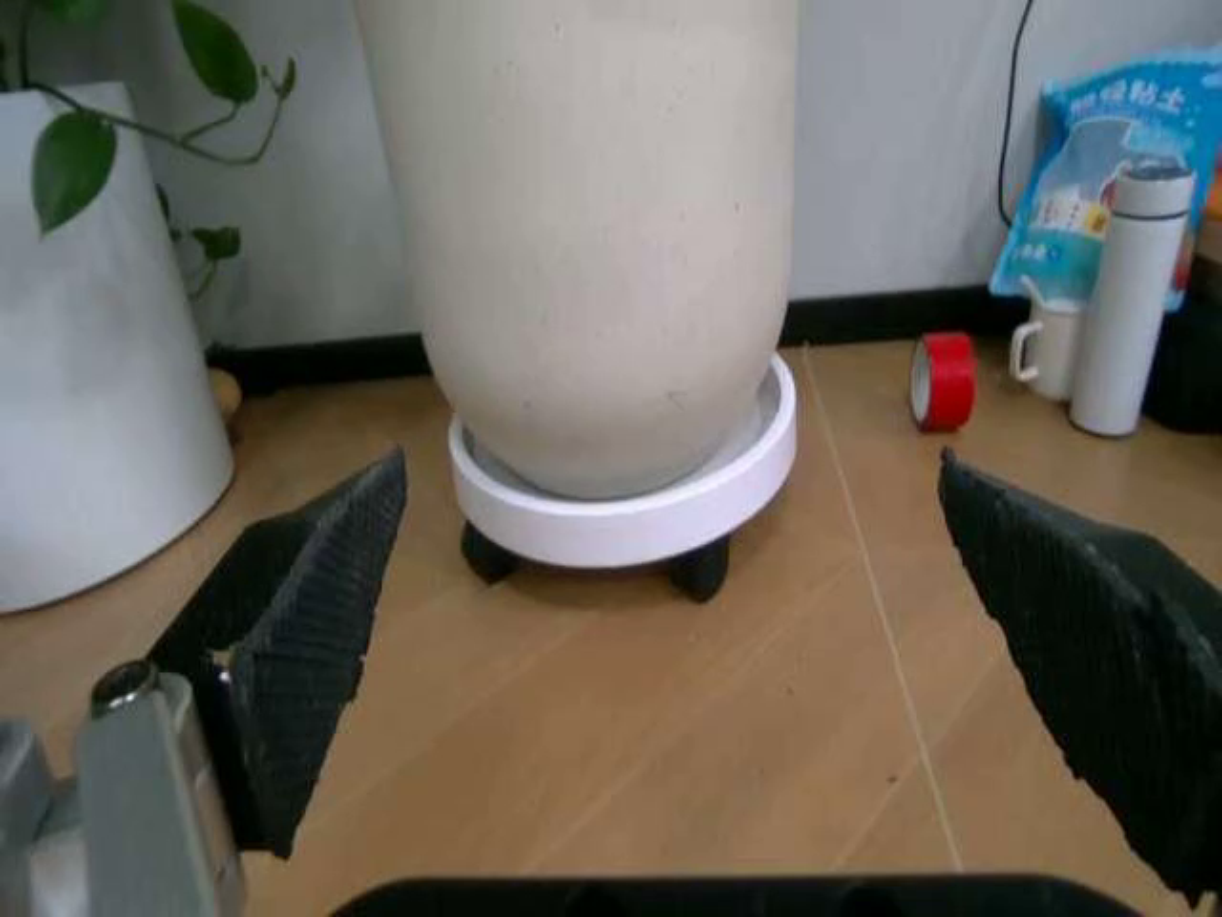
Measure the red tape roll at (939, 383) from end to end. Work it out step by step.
True span: about 8.0 cm
Endpoints: (909, 383), (976, 383)
Span in pixels = 976 - 909 = 67 px
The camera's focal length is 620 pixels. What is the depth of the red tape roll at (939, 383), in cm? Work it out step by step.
Distance from the camera = focal length * true span / span in pixels = 620 * 8.0 / 67 = 74.0 cm
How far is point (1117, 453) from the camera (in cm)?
71.4
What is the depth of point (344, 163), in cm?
102.5
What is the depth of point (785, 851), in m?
0.430
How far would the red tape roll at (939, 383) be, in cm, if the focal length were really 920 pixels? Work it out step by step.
Distance from the camera = focal length * true span / span in pixels = 920 * 8.0 / 67 = 109.9 cm
